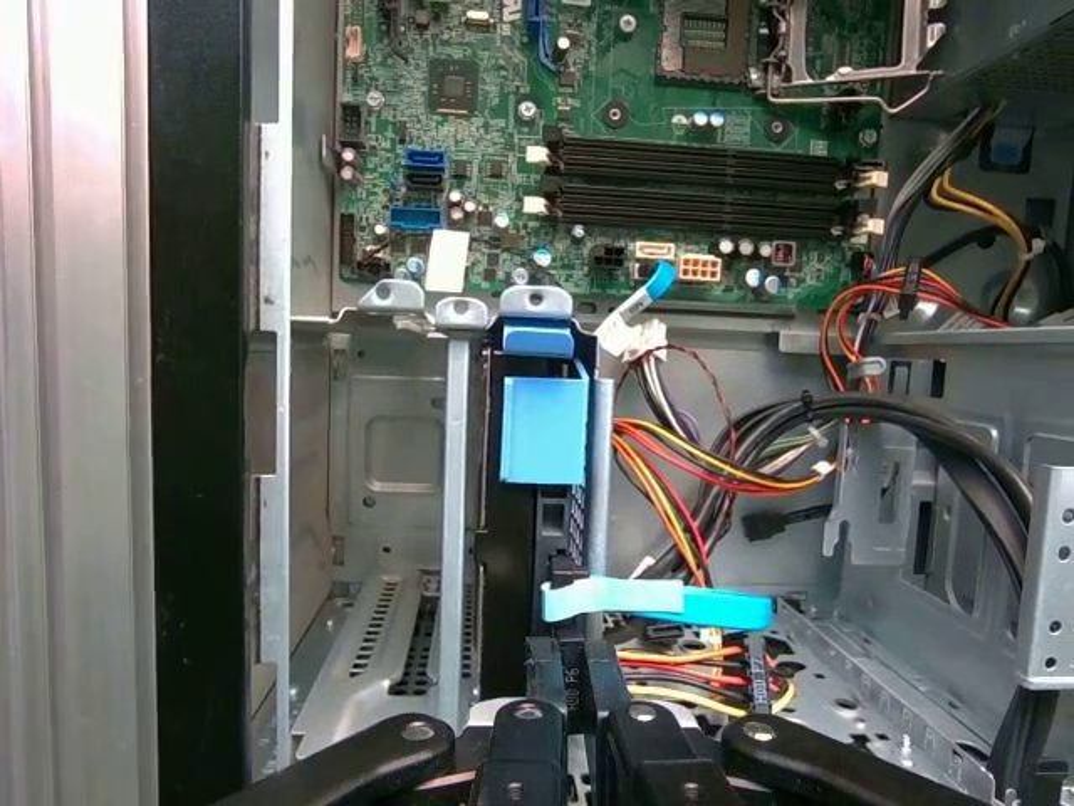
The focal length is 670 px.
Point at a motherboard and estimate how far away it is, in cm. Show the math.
Position in the image: (568, 143)
Opposite edges: (336, 154), (875, 154)
Apparent size = 875 - 336 = 539 px
Actual size ≈ 24.3 cm
Depth = focal length × actual size / apparent size = 670 × 24.3 / 539 = 30.2 cm
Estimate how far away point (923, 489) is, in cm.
32.8
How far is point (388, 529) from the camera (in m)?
0.317
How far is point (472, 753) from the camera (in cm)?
10.4
